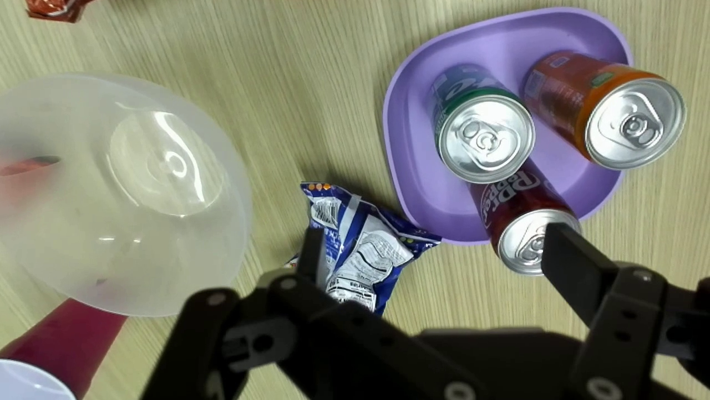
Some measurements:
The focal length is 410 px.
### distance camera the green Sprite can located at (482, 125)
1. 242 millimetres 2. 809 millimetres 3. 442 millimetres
1

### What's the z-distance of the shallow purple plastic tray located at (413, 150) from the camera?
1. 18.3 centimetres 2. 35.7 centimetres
2

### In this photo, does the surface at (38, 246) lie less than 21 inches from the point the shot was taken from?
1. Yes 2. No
1

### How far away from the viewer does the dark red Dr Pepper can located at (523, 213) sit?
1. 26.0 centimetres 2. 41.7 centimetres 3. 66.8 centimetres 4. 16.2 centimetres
1

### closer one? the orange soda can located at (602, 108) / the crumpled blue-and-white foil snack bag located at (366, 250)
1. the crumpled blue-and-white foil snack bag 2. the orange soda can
2

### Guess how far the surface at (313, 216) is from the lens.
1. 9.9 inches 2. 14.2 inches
2

